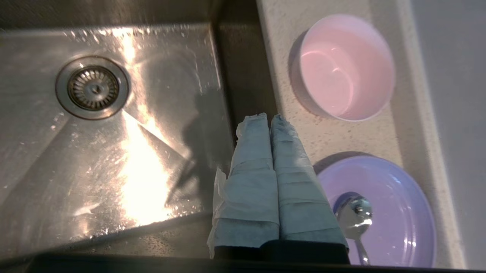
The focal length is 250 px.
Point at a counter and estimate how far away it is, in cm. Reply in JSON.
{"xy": [327, 137], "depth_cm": 30.5}
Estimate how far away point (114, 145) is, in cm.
44.6
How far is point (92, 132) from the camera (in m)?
0.439
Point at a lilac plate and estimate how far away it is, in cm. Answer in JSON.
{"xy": [394, 212], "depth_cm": 30.2}
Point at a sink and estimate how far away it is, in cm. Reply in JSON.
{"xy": [113, 159], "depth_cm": 44.3}
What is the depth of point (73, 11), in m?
0.399
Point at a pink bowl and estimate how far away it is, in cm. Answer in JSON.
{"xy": [344, 68], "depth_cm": 31.9}
